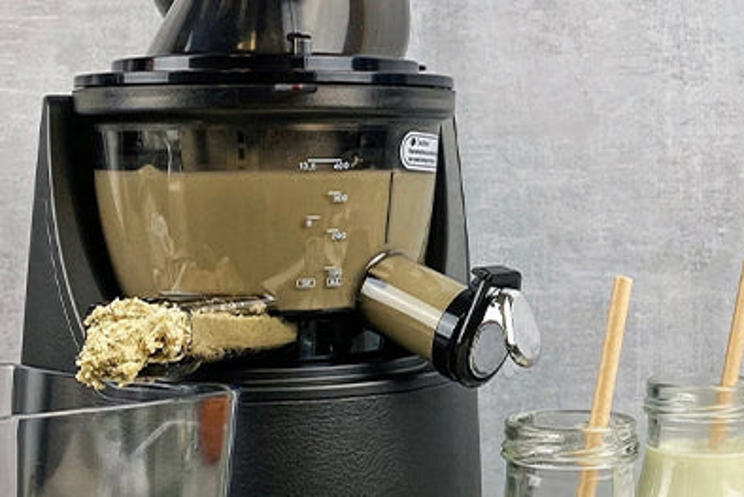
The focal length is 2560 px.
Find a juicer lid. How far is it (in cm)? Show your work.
Position in the image: (261, 72)
Edges: (76, 76), (450, 80)
Size in pixels = √((450 - 76)² + (80 - 76)²) = 374 px
Actual size ≈ 14.7 cm
Distance = focal length · actual size / size in pixels = 2560 · 14.7 / 374 = 100.6 cm
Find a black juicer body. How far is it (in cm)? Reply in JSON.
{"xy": [306, 479], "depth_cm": 103.4}
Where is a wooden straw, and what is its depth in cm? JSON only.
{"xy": [593, 435], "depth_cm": 92.0}
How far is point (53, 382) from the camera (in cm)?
104.5
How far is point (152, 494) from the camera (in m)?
0.996
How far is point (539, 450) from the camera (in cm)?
92.1
